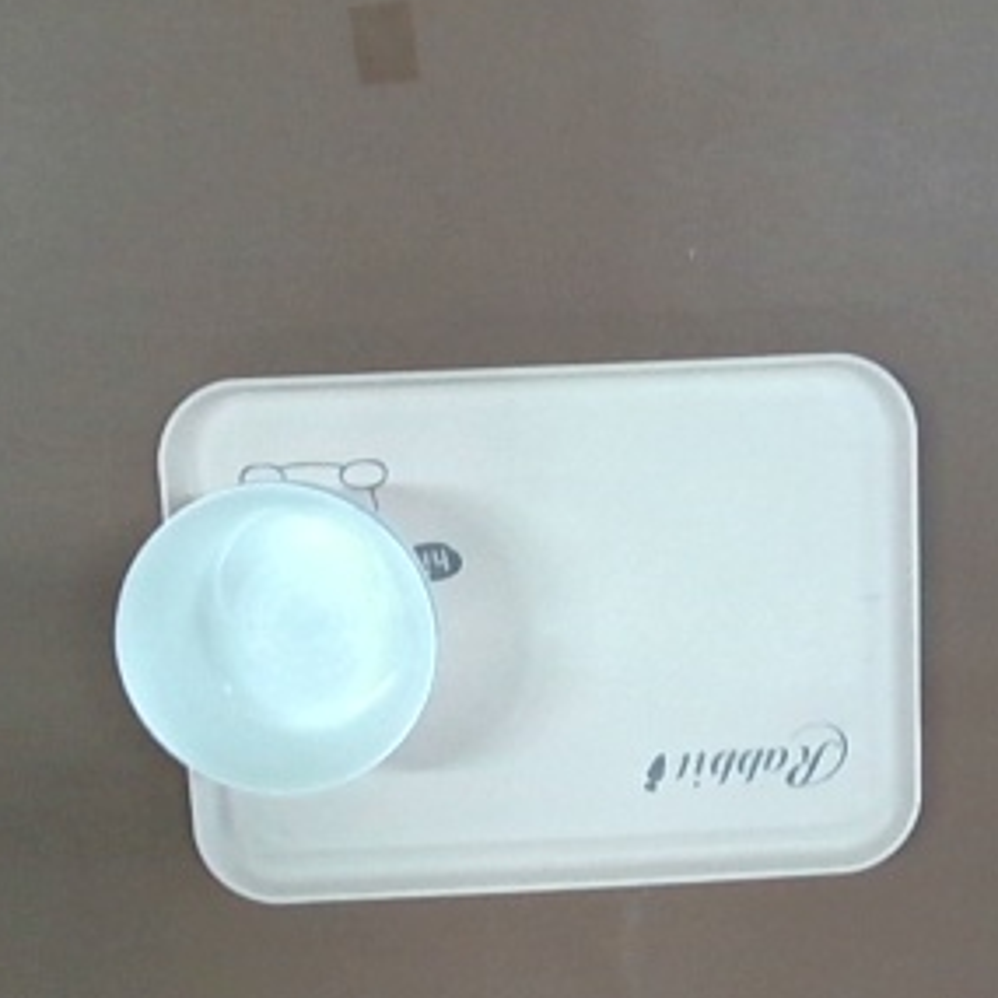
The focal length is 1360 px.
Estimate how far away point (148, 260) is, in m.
0.540
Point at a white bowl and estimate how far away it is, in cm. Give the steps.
Position in the image: (271, 621)
Edge pixels: (117, 639), (435, 639)
Size in pixels = 435 - 117 = 318 px
Physical size: about 11.8 cm
Depth = focal length * physical size / size in pixels = 1360 * 11.8 / 318 = 50.5 cm
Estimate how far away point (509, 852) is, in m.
0.582
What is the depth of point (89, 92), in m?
0.529
